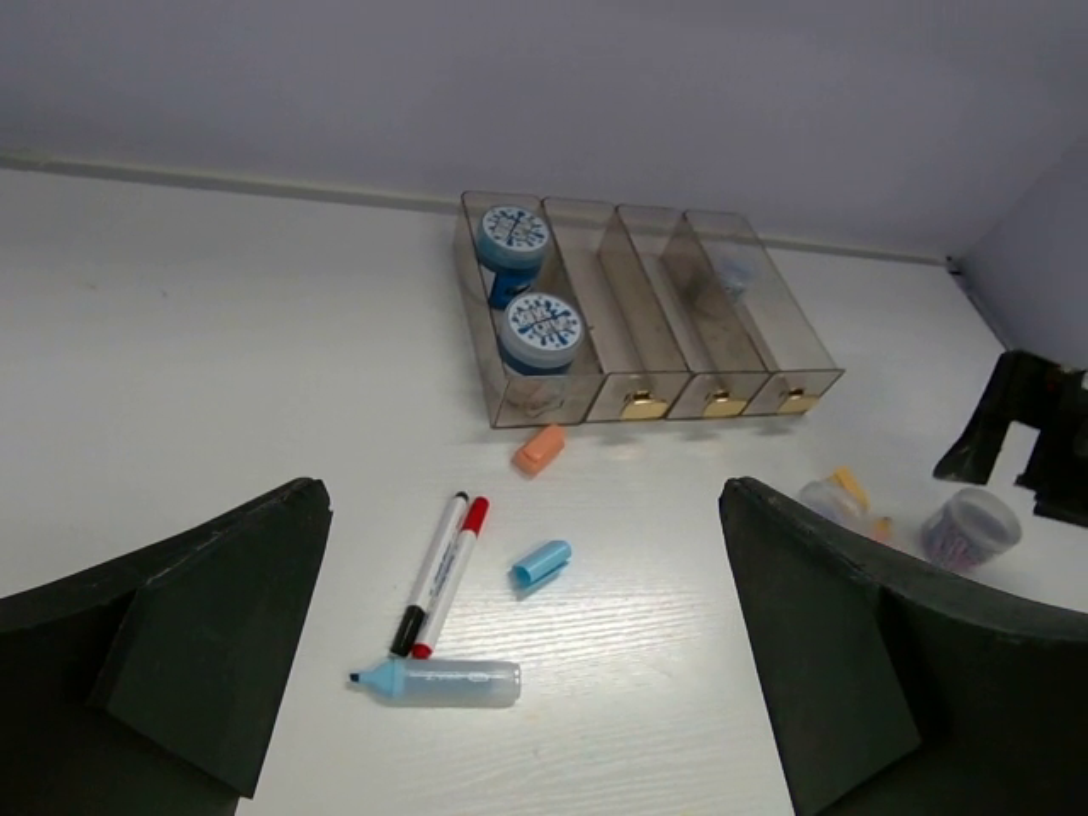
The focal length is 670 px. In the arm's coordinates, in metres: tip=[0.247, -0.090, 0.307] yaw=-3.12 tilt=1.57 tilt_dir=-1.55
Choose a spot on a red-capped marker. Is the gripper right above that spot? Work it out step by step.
Red-capped marker: at (447, 582)
Where the gripper would land: (406, 766)
Offset right in the picture ~ 0.012 m
Offset up in the picture ~ 0.110 m
Picture right, in the arm's axes = (cos(yaw), sin(yaw)) = (cos(-3.12), sin(-3.12)) = (-1.000, -0.022)
Picture up, in the arm's axes = (-sin(yaw), cos(yaw)) = (0.022, -1.000)
Move = offset right * picture right + offset up * picture up = 0.012 * (-1.000, -0.022) + 0.110 * (0.022, -1.000) = (-0.010, -0.110) m
Goal = tip + move = (0.247, -0.090) + (-0.010, -0.110) = (0.237, -0.200) m
Length of the move = sqrt((-0.010)**2 + (-0.110)**2) = 0.110 m
Lined up (within 0.02 m)? 0.110 >= 0.02, so no
